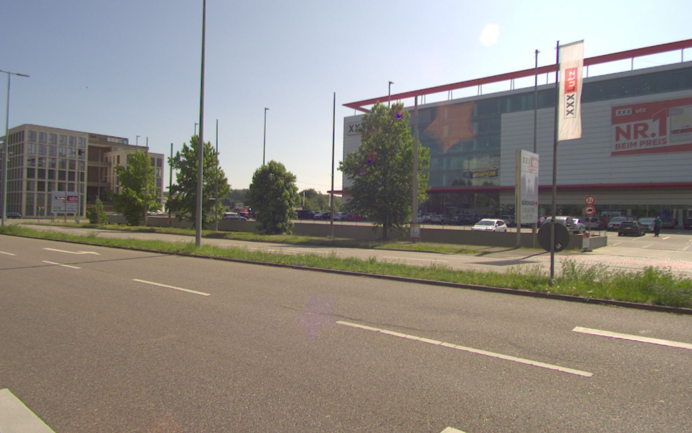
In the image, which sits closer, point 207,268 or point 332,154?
point 207,268

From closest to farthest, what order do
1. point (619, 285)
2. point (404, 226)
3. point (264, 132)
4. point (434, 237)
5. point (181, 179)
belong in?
point (619, 285)
point (404, 226)
point (434, 237)
point (181, 179)
point (264, 132)

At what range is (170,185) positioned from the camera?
5149 cm

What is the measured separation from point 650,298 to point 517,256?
15938 millimetres

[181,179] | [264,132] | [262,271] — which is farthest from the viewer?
[264,132]

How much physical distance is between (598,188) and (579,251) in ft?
177

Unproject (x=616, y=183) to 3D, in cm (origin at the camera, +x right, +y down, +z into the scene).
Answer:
(4431, -527, 7465)

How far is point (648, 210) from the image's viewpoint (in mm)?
72144

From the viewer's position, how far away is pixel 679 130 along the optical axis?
2736 inches

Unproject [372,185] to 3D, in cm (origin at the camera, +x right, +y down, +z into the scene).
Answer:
(183, -213, 3124)

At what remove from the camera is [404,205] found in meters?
32.8

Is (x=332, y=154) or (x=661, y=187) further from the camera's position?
(x=661, y=187)

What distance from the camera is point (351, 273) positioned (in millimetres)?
10424

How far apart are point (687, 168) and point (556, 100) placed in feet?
195

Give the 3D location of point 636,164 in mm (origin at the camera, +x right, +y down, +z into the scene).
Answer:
(46455, -8152, 72932)

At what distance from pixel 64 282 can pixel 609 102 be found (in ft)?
278

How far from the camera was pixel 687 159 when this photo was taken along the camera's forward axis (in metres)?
68.9

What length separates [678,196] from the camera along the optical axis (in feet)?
228

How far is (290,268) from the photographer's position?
11.5 metres

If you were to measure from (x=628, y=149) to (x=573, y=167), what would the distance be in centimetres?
846

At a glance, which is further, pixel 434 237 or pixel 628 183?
pixel 628 183

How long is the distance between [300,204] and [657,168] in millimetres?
60272

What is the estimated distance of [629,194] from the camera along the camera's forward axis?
73603 millimetres
